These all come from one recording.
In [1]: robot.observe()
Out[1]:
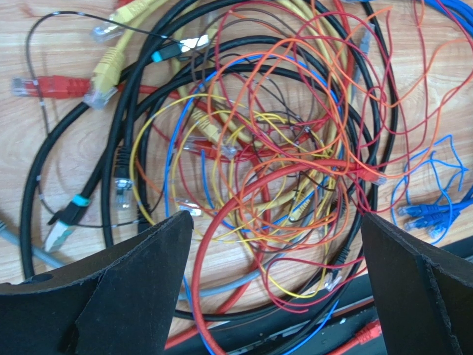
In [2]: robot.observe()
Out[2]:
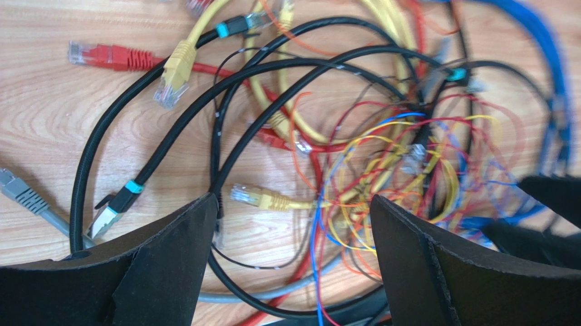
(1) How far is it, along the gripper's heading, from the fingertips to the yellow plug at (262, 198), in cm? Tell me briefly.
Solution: 3.9 cm more.
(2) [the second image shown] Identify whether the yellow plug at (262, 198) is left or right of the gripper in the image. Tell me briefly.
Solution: Left.
